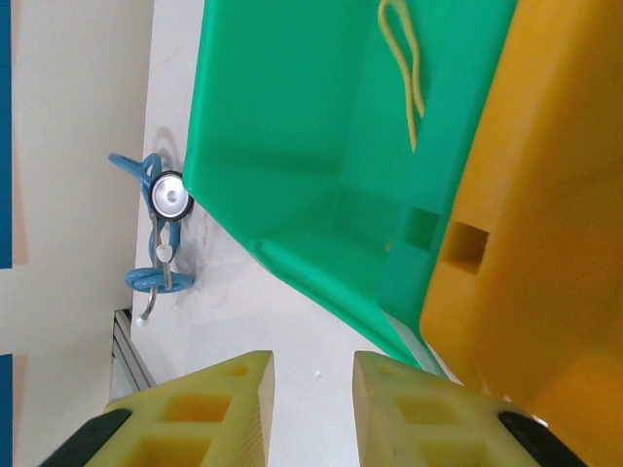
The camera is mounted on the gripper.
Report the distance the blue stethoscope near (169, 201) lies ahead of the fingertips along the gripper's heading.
Approximately 10.0 inches.
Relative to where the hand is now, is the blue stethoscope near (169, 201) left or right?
Left.
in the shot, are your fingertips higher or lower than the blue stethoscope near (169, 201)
Lower.
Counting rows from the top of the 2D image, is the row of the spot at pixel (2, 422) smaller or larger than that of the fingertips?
Larger.
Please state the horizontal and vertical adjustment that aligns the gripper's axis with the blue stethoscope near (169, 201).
Left: 5.2 inches, then down: 2.3 inches.
